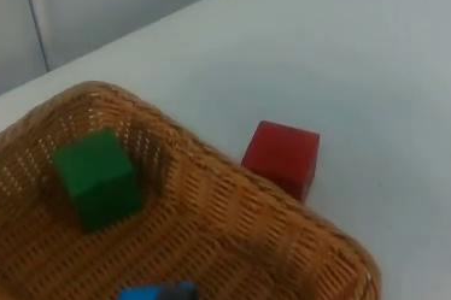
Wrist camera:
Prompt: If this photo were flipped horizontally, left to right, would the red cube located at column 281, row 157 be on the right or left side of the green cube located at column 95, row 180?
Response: left

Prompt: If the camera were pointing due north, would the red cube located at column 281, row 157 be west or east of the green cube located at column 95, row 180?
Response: east

